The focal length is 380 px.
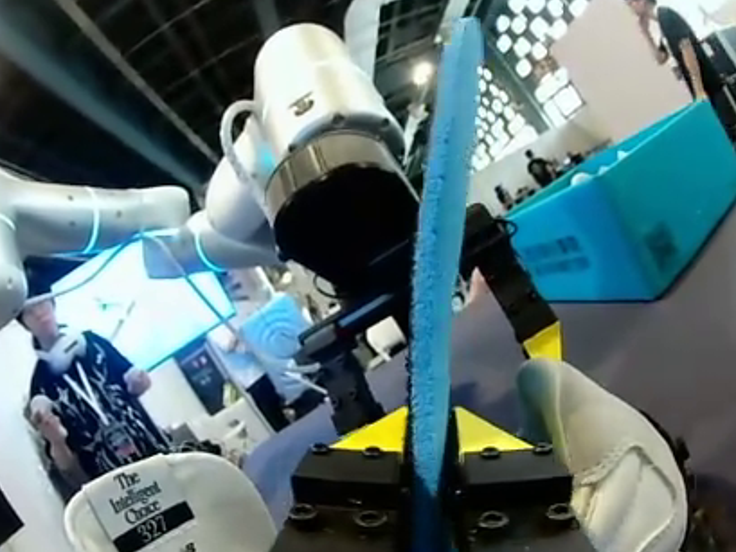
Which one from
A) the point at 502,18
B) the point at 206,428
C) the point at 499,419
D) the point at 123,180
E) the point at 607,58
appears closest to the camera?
the point at 499,419

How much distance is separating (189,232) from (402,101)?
817.3cm

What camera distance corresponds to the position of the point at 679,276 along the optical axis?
0.298m

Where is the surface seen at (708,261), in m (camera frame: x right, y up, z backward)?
(0.344, 0.014, -0.272)

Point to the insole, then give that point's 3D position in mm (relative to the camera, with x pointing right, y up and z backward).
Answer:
(438, 261), at (15, 3, -83)

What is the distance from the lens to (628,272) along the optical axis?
31.8cm

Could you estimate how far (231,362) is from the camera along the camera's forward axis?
3.416 metres

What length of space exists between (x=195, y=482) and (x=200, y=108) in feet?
23.363

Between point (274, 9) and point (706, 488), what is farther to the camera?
point (274, 9)

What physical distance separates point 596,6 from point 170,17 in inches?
243.35

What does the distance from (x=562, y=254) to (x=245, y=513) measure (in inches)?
16.92

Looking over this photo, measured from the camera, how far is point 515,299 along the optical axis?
0.176m

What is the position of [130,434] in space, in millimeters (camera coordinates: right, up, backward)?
(-870, -548, -1070)

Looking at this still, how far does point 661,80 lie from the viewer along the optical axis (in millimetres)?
3553

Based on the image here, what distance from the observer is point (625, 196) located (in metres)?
0.297

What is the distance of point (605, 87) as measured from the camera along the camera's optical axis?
451.7cm

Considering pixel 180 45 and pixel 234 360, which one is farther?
pixel 180 45

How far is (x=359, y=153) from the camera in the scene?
6.85 inches
